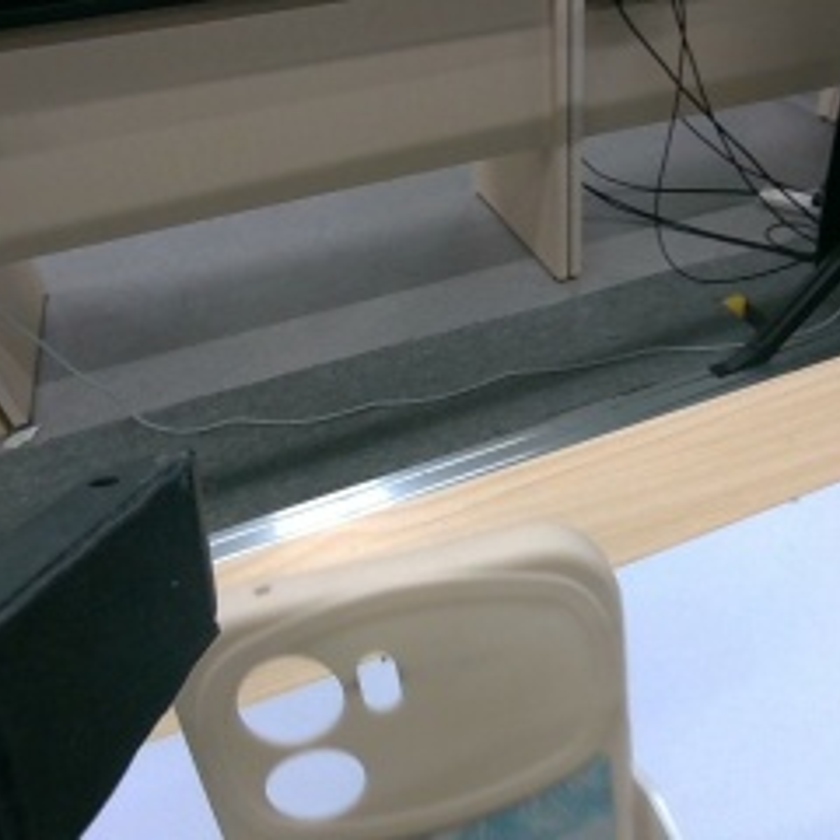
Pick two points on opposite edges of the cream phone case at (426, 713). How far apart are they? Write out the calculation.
Actual size ≈ 8.2 cm
Edge pixels: (192, 757), (626, 677)
Size in pixels = sqrt((626 - 192)^2 + (757 - 677)^2) = 441 px
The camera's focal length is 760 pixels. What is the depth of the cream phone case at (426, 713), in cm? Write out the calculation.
Depth = focal length * actual size / size in pixels = 760 * 8.2 / 441 = 14.1 cm
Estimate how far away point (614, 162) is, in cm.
226.1
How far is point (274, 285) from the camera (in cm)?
189.9
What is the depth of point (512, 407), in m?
1.492
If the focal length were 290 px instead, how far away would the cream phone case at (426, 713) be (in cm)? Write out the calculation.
Depth = focal length * actual size / size in pixels = 290 * 8.2 / 441 = 5.4 cm
